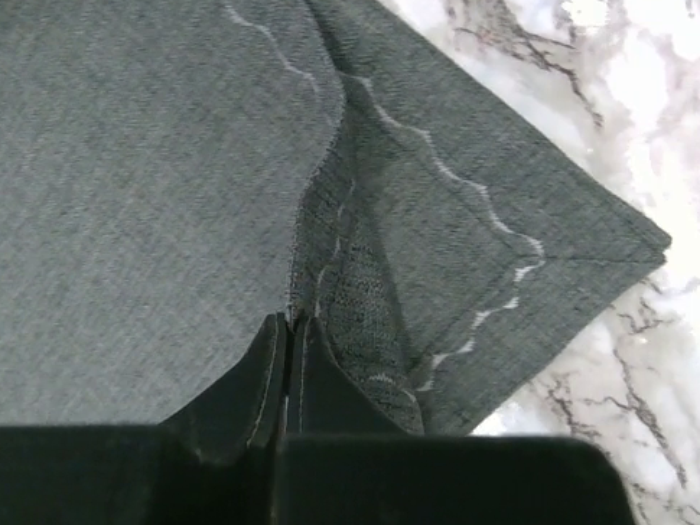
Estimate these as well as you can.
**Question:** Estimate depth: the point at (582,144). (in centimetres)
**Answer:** The depth is 16.8 cm.

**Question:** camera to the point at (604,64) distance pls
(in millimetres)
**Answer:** The camera is 163 mm from the point at (604,64).

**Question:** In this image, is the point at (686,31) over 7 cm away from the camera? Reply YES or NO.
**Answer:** YES.

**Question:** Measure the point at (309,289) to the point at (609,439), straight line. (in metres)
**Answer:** Roughly 0.108 m.

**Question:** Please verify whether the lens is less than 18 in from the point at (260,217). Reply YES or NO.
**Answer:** YES.

